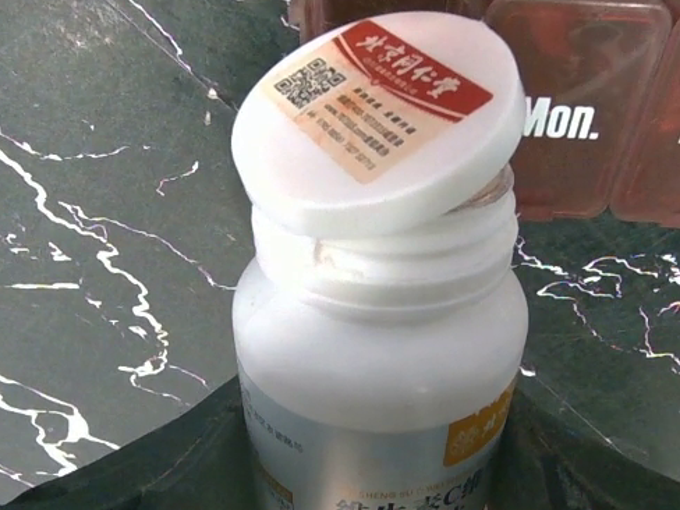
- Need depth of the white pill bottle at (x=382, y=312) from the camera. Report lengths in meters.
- around 0.081 m
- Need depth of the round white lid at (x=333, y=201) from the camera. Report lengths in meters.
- around 0.070 m
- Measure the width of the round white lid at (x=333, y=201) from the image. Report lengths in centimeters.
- around 3.7 cm
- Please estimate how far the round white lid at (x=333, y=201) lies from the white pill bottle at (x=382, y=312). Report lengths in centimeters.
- around 1.8 cm
